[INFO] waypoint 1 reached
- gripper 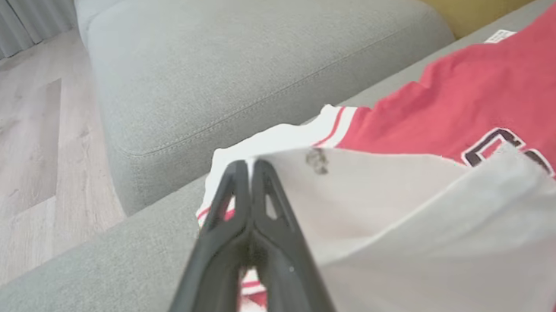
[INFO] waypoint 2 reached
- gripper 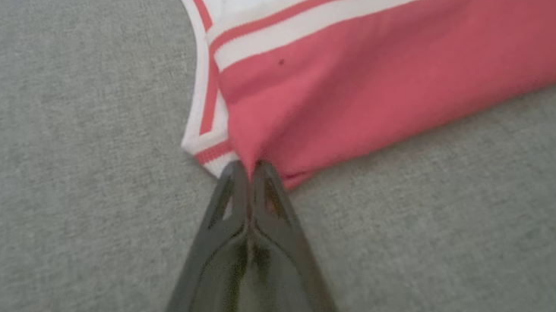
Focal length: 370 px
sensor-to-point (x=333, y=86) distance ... 115 mm
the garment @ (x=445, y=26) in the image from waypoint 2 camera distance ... 132 mm
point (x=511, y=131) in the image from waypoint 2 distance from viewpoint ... 117 mm
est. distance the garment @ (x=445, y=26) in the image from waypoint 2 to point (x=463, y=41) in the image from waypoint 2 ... 8 mm
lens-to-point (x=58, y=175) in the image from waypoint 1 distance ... 1143 mm
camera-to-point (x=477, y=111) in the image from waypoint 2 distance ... 120 mm
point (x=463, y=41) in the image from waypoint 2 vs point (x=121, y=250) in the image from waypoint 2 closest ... point (x=121, y=250) in the image from waypoint 2
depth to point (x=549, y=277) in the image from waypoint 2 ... 96 mm
